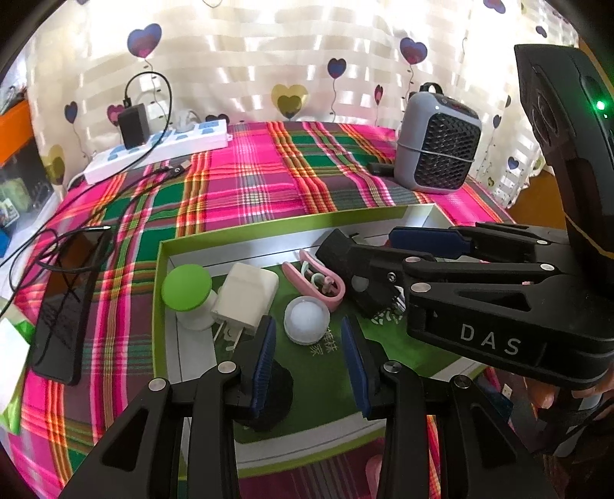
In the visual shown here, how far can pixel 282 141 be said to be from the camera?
1.095 feet

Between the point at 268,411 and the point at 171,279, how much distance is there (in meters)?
0.09

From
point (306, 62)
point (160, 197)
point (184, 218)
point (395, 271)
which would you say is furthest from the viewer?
point (306, 62)

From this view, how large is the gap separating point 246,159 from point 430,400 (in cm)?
31.6

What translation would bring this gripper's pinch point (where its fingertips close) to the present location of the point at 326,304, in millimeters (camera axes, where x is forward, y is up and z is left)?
(16, 8, -13)

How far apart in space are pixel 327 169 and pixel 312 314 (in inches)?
8.36

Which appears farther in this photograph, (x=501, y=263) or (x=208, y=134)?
(x=208, y=134)

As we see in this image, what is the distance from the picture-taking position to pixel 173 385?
68 millimetres

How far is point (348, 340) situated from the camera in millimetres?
99

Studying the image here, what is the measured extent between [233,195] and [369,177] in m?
0.16

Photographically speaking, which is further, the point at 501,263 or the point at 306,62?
the point at 306,62

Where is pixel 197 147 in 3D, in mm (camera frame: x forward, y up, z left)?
(291, 166, 160)

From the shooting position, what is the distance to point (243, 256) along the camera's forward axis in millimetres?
175

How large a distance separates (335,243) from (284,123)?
34.2 cm

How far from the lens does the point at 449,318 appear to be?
0.06 m

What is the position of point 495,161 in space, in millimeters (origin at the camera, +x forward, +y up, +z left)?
(595, 362, -686)

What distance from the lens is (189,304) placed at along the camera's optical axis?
0.394ft

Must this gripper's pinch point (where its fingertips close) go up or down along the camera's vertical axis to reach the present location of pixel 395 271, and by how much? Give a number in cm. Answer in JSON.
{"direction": "up", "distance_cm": 3.0}

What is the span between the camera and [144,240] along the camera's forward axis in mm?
181

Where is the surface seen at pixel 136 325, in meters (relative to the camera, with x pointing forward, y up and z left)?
(0.134, -0.047, 0.123)

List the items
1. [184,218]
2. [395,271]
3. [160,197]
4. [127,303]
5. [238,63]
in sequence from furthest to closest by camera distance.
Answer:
[238,63] > [160,197] > [184,218] > [127,303] > [395,271]

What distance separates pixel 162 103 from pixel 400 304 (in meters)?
0.47

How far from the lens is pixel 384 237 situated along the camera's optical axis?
0.21 meters

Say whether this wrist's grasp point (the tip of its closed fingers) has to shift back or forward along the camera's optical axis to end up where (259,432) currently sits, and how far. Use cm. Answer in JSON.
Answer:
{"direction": "back", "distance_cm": 2.6}

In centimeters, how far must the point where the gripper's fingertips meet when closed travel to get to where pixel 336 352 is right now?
3.2

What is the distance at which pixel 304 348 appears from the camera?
0.14 m

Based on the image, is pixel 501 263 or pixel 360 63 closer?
pixel 501 263
